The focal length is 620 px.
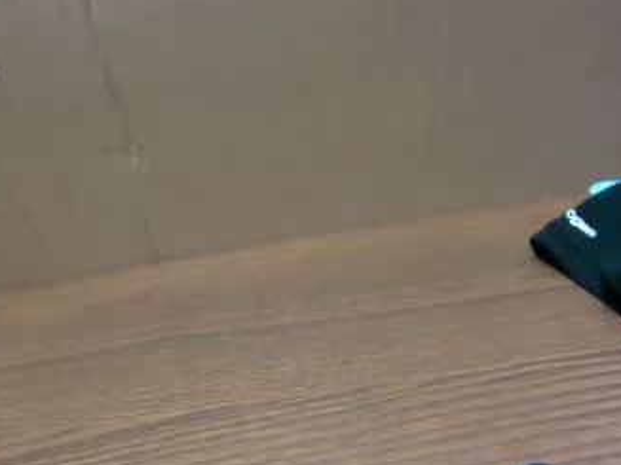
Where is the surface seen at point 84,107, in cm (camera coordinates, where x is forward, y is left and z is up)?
(55.6, 21.1, 11.7)

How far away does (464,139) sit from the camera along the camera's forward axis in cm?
61.3

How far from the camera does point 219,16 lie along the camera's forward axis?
0.54 m

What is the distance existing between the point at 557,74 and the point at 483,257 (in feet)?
0.61

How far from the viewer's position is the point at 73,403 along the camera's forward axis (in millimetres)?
423

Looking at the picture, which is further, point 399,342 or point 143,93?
point 143,93

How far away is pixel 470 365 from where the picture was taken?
41.2 centimetres

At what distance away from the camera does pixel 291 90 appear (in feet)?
1.88

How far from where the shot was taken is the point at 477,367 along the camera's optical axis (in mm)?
412

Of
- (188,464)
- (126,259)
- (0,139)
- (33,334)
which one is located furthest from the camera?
(126,259)

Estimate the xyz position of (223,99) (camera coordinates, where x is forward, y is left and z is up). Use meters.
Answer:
(0.571, 0.082, 0.122)

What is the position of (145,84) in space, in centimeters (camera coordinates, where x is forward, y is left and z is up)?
(55.6, 15.2, 13.6)

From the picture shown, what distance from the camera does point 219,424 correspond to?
386mm

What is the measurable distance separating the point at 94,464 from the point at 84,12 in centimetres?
37.9

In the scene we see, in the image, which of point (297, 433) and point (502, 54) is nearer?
point (297, 433)

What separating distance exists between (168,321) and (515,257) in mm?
295

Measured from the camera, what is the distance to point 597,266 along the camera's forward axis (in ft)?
1.54

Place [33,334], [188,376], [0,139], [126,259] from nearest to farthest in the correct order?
[188,376] → [33,334] → [0,139] → [126,259]

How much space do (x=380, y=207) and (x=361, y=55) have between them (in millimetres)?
148

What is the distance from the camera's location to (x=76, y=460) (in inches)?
14.45

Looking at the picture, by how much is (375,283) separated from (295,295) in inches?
2.65

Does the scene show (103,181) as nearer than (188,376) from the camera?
No

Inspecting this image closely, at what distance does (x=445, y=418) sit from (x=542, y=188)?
342mm
